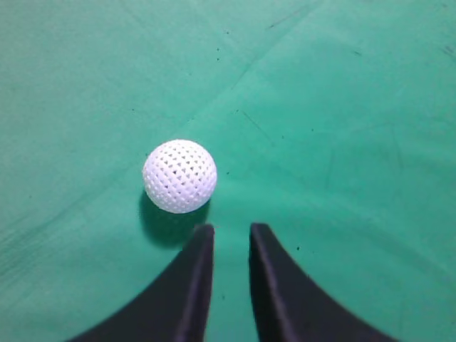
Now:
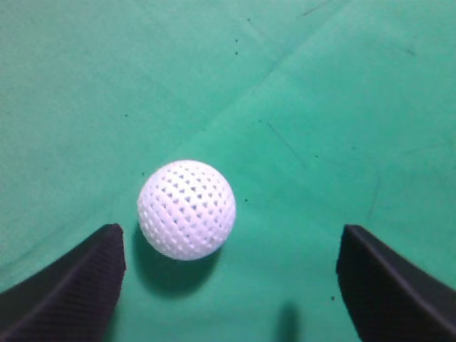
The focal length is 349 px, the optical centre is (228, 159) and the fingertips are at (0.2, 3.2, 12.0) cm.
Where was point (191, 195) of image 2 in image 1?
[182, 162]
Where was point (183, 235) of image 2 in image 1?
[176, 190]
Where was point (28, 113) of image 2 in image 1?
[59, 110]
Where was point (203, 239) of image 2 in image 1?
[191, 194]
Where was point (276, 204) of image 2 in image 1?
[251, 174]
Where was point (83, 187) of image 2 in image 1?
[101, 164]
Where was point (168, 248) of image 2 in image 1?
[165, 201]
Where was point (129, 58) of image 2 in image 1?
[135, 65]
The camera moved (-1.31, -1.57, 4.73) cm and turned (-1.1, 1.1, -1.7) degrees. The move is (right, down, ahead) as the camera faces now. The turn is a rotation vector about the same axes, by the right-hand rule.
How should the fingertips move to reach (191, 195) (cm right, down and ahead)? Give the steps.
Same point in image 1: (182, 162)
Lens distortion: small
Corrected for the turn = (182, 162) rotated by (1.1, -1.1, 1.7) degrees = (175, 154)
Shift in y = 154 - 195 = -41 px
Pixels from centre = 154 - 159 = -5 px
Depth = (focal length · move down - pixels from centre · move ahead) / shift = (349 · (-1.57) - (-5) · 4.73) / (-41) = (-547.93 - (-23.65)) / (-41) = -524.28 / (-41) = 12.8 cm
Right of the camera = (x - centre x) · depth / focal length = (191 - 228) · 12.8 / 349 = -1.4 cm
Down from the camera = (y - centre y) · depth / focal length = (195 - 159) · 12.8 / 349 = 1.3 cm
From the fingertips = (right, down, depth) - fingertips = (-1.4, 1.3, 12.8) - (0.2, 3.2, 12.0) = (-1.6, -1.9, 0.8) cm
Between the fingers? maybe
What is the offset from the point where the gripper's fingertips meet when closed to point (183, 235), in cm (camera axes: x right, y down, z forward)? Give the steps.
Same point in image 1: (176, 190)
Lens distortion: small
Corrected for the turn = (176, 190) rotated by (1.1, -1.1, 1.7) degrees = (168, 182)
Shift in y = 182 - 235 = -53 px
Pixels from centre = 182 - 159 = 23 px
Depth = (focal length · move down - pixels from centre · move ahead) / shift = (349 · (-1.57) - 23 · 4.73) / (-53) = (-547.93 - 108.79) / (-53) = -656.72 / (-53) = 12.4 cm
Right of the camera = (x - centre x) · depth / focal length = (183 - 228) · 12.4 / 349 = -1.6 cm
Down from the camera = (y - centre y) · depth / focal length = (235 - 159) · 12.4 / 349 = 2.7 cm
From the fingertips = (right, down, depth) - fingertips = (-1.6, 2.7, 12.4) - (0.2, 3.2, 12.0) = (-1.8, -0.5, 0.4) cm
Between the fingers? yes
